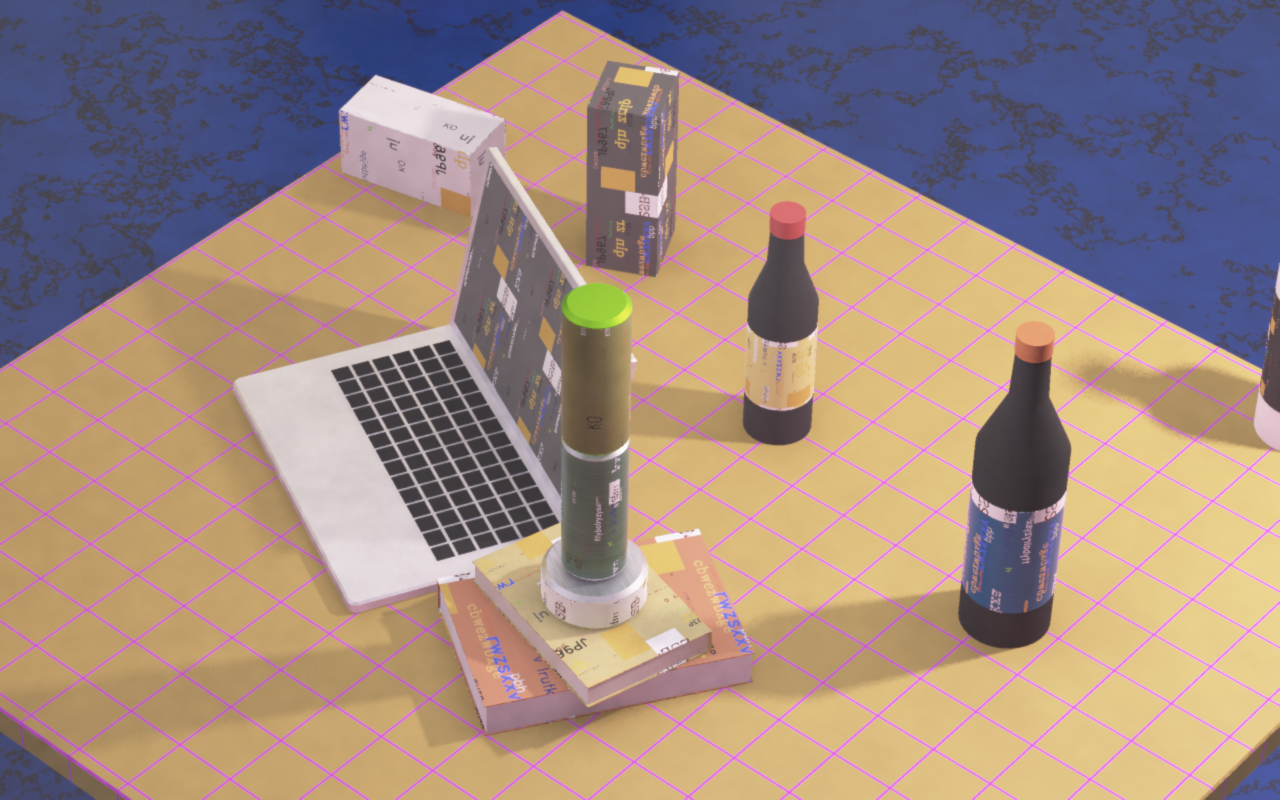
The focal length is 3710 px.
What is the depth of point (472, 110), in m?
3.439
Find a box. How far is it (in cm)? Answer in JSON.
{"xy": [418, 143], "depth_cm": 341.1}
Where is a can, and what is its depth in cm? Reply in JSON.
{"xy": [596, 368], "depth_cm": 278.4}
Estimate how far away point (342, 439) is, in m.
3.178
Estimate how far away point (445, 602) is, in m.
2.998
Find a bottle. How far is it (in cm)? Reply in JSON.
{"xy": [781, 336], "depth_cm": 312.0}
